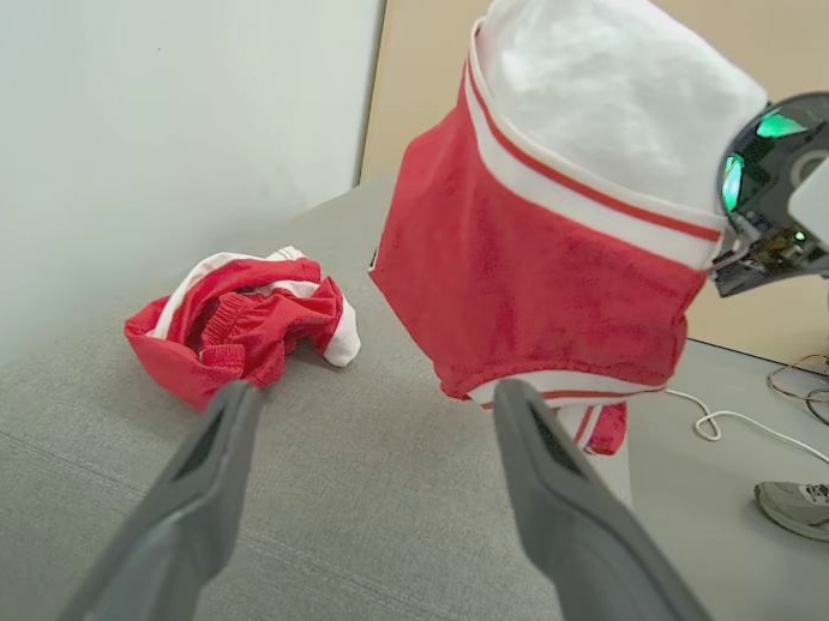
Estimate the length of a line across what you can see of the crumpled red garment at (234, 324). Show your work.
True size ≈ 17.3 cm
Opposite edges: (136, 355), (341, 291)
Size in the image = √((341 − 136)² + (355 − 291)²) = 215 px
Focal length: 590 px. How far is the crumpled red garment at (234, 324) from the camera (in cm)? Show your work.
Depth = focal length × true size / size in the image = 590 × 17.3 / 215 = 47.5 cm
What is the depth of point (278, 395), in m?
0.47
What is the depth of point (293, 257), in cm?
53.8
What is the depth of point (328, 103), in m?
1.41
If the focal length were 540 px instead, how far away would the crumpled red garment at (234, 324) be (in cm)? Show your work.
Depth = focal length × true size / size in the image = 540 × 17.3 / 215 = 43.5 cm
